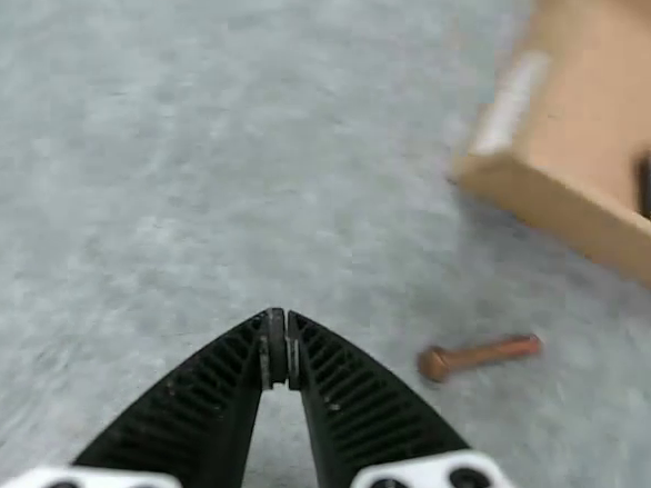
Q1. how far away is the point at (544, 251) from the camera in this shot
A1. About 29.5 cm

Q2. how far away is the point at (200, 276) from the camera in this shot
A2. About 25.6 cm

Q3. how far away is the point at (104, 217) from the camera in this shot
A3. About 24.7 cm

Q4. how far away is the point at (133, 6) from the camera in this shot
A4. About 25.5 cm

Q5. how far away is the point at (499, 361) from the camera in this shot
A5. About 28.7 cm

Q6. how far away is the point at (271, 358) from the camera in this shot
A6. About 12.2 cm

